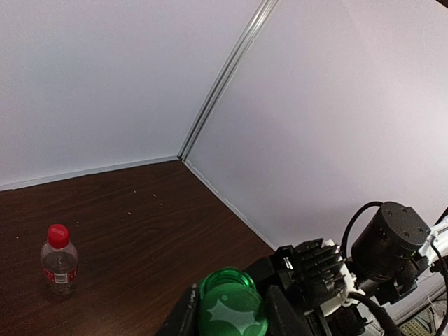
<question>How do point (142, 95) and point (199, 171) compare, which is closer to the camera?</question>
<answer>Point (142, 95)</answer>
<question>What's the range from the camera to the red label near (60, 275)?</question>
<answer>25.8cm</answer>
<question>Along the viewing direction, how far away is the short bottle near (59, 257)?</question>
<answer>25.4cm</answer>
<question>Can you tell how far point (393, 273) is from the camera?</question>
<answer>17.3cm</answer>
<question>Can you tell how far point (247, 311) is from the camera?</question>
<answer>7.9cm</answer>
